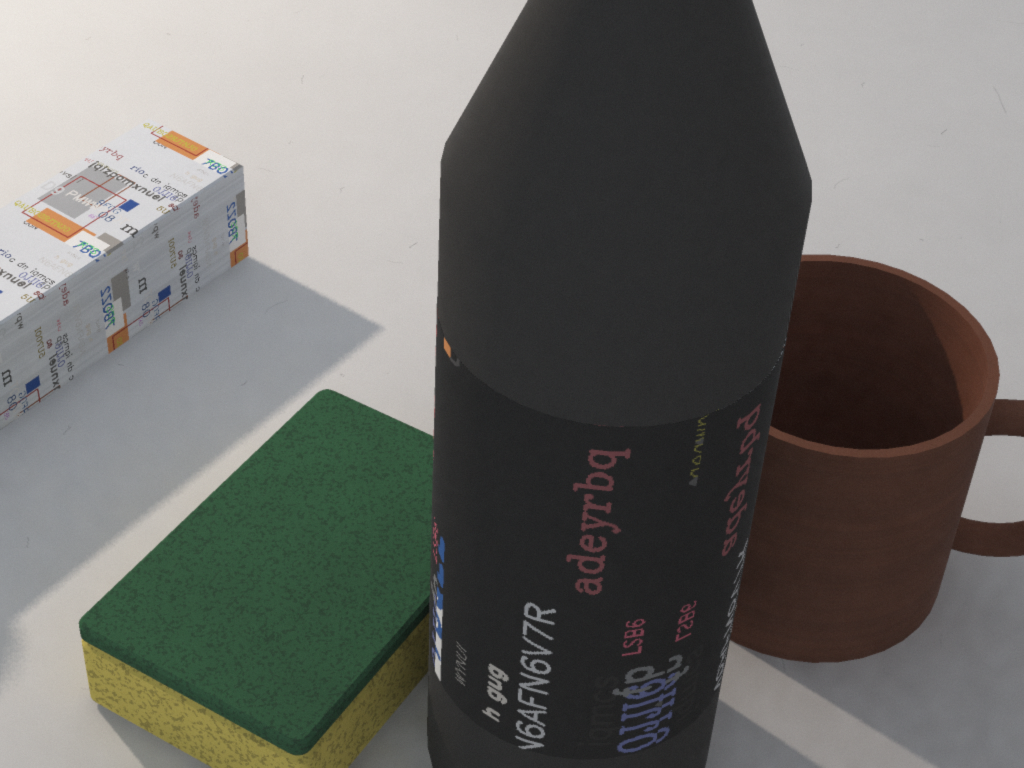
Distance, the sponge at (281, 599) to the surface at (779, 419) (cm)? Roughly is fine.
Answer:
17 cm
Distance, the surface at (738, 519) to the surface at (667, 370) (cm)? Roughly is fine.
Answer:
6 cm
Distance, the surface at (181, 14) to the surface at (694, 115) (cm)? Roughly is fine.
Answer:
47 cm
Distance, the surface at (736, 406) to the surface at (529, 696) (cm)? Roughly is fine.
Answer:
10 cm
